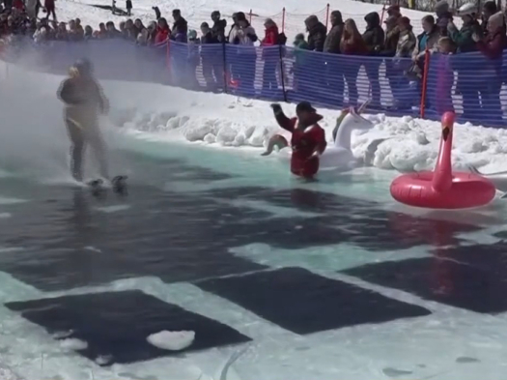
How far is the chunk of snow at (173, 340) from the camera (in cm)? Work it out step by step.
Endpoints: (146, 338), (194, 338)
Real size ≈ 34.3 cm
Size in pixels = 194 - 146 = 48 px
Focal length ≈ 980 px
Distance = focal length · real size / size in pixels = 980 · 34.3 / 48 = 700.3 cm
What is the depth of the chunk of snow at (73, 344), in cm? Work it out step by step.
Endpoints: (59, 344), (88, 344)
Real size ≈ 19.8 cm
Size in pixels = 88 - 59 = 29 px
Distance = focal length · real size / size in pixels = 980 · 19.8 / 29 = 669.1 cm
